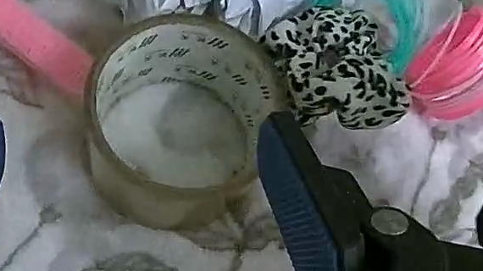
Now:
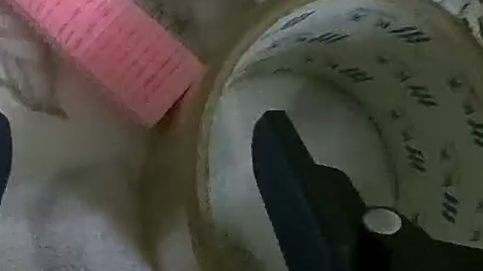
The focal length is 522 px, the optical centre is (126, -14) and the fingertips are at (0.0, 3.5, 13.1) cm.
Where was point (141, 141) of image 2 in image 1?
[82, 117]
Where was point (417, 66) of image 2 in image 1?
[231, 62]
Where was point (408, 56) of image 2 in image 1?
[224, 57]
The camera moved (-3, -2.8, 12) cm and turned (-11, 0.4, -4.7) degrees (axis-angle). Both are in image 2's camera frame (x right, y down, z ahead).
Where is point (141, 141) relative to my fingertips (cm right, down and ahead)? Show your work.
Same point in image 1: (82, 117)
Lens distortion: small
With the camera's turn undone = (82, 117) rotated by (11, -0.4, 4.7) degrees = (73, 10)
Disparity in y = 10 − 141 = -131 px
Pixels from centre = 10 − (-14) = 24 px
Depth = (focal length × move down − pixels from centre × move ahead) / disparity = (522 × (-2.8) − 24 × 12) / (-131) = (-1461.6 − 288) / (-131) = -1749.6 / (-131) = 13.4 cm
Right of the camera = (x − centre x) × depth / focal length = (141 − 126) × 13.4 / 522 = 0.4 cm
Down from the camera = (y − centre y) × depth / focal length = (141 − (-14)) × 13.4 / 522 = 4.0 cm
Offset = (right, down, depth) − fingertips = (0.4, 4.0, 13.4) − (0.0, 3.5, 13.1) = (0.4, 0.5, 0.3) cm
Would the fingertips close on that exact spot? yes
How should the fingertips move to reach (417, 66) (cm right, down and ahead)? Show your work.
Same point in image 1: (231, 62)
Lens distortion: too large to triangulate
Depth ≈ 11.6 cm
Right of the camera ≈ 7.3 cm
Down from the camera ≈ 2.0 cm
Offset = (right, down, depth) − fingertips = (7.3, 2.0, 11.6) − (0.0, 3.5, 13.1) = (7.3, -1.5, -1.5) cm
Would the fingertips close on that exact spot? no
